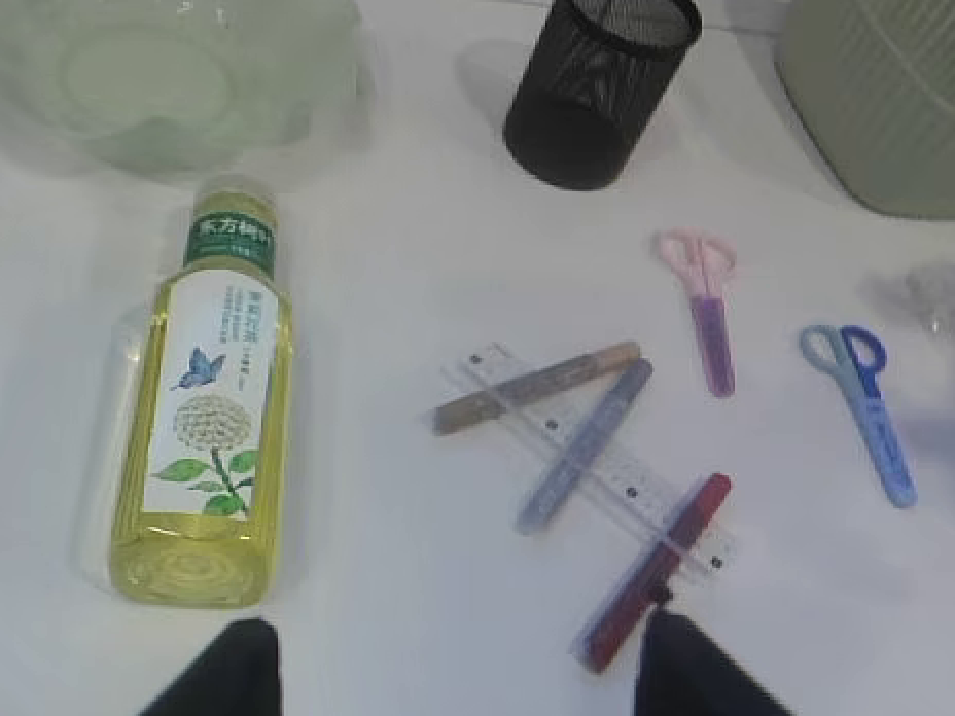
Operator: How wide must the gripper open to fit around the bottle in cm? Answer in JSON.
Robot: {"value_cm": 5.5}
Operator: I'd like the distance from the camera to the bottle. I need it in cm. Answer in JSON.
Robot: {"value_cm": 35.8}
